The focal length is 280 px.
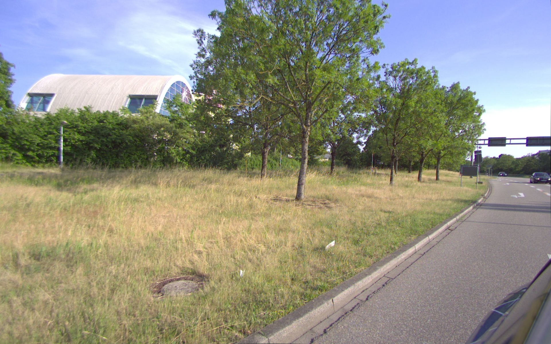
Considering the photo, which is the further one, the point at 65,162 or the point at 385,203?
the point at 65,162

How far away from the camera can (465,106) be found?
23.9 meters

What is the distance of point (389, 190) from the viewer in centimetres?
1609

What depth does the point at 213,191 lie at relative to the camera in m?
11.3

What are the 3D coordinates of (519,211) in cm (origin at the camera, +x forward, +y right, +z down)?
(1019, 885, 147)

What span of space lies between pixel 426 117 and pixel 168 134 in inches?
902

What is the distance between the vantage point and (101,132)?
22827mm

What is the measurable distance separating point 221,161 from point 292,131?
15662mm

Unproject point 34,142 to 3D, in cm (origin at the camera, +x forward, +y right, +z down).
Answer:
(2099, -1747, -187)

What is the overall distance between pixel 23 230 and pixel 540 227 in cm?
1178

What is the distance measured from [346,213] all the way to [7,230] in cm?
794

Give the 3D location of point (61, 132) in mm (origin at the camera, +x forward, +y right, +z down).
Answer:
(20780, -15364, -2566)

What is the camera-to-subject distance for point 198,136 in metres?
31.8

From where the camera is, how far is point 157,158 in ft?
92.1

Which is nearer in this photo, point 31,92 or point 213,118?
point 213,118

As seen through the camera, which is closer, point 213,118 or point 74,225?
point 74,225

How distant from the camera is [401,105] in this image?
20419 mm

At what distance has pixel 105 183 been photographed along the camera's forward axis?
12.7m

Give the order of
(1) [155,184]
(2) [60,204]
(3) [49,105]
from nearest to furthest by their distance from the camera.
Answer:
(2) [60,204] < (1) [155,184] < (3) [49,105]

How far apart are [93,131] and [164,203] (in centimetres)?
1777

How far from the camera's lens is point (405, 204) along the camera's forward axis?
34.0 ft

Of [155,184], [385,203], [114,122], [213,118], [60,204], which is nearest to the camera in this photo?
[60,204]

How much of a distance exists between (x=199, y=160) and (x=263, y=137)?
16.5 meters
